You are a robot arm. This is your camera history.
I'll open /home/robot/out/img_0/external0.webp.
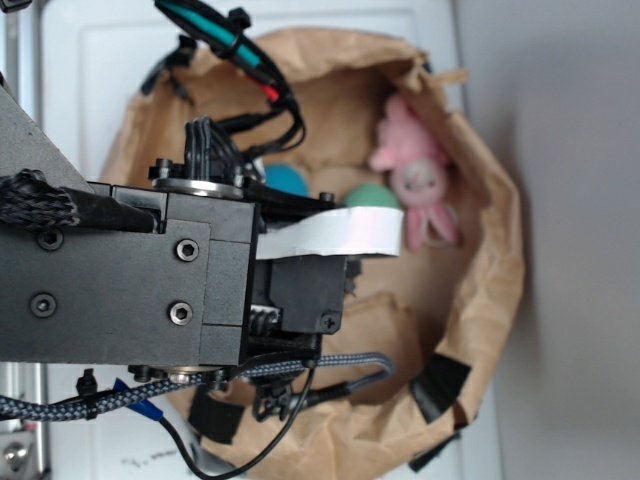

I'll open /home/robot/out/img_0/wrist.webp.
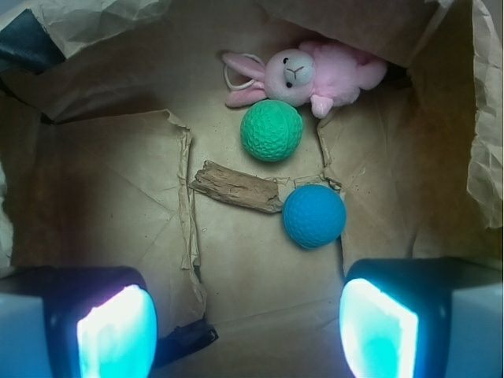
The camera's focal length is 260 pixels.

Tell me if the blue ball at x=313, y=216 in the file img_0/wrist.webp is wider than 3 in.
No
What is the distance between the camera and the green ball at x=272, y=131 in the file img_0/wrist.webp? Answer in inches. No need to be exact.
About 6 in
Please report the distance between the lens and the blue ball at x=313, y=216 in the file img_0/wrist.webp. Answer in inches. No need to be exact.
About 6 in
